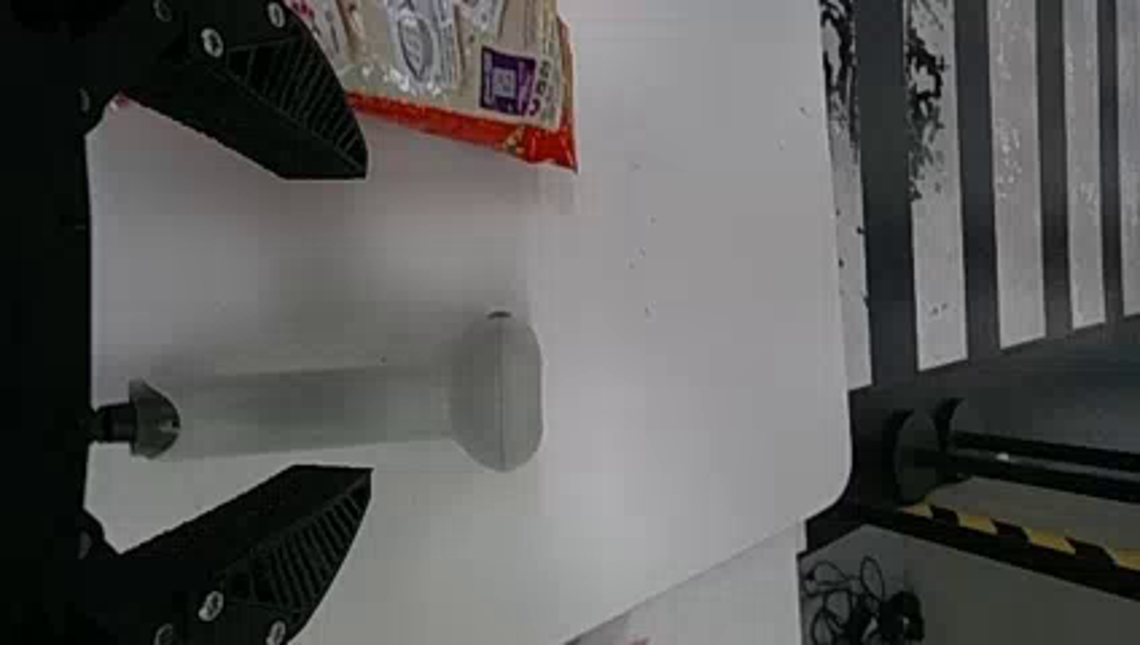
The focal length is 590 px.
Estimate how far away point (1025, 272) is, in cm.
270.9
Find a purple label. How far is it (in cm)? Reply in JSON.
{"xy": [509, 71], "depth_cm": 26.4}
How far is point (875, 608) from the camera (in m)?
1.891
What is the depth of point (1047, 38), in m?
2.873
